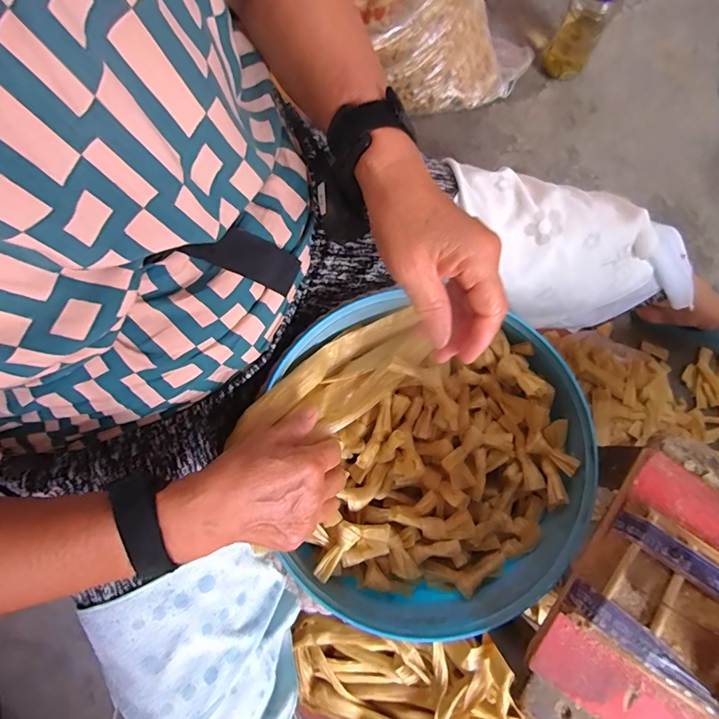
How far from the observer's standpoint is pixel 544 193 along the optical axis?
0.43 metres

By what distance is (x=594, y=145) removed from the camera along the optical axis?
82.9cm

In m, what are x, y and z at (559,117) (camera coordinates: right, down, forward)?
(0.394, -0.477, 0.847)

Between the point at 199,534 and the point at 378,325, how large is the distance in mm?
251

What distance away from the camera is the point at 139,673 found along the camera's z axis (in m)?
0.37

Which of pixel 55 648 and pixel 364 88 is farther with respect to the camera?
pixel 55 648

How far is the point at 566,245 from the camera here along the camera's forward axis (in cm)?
43.0

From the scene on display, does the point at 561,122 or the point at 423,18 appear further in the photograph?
the point at 561,122

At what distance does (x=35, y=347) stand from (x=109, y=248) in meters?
0.07

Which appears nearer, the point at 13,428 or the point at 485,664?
the point at 13,428

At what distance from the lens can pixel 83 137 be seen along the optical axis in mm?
200

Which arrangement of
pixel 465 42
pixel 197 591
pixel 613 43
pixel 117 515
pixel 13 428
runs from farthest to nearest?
pixel 613 43 > pixel 465 42 > pixel 197 591 > pixel 13 428 > pixel 117 515

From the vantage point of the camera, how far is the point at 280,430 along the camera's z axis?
342 millimetres

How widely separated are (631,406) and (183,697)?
2.240ft

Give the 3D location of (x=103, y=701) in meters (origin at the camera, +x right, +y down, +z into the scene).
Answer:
(-0.379, 0.506, 0.638)

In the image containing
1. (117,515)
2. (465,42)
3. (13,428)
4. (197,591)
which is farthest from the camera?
(465,42)

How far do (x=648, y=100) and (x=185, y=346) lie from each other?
3.312 ft

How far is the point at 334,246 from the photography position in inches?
16.21

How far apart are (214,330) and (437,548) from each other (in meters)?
0.28

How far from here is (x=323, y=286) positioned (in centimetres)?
42.7

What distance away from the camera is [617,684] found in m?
0.27

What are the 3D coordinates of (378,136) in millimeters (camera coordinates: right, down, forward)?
(12, -141, 272)

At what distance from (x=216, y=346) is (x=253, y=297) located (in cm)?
4.5
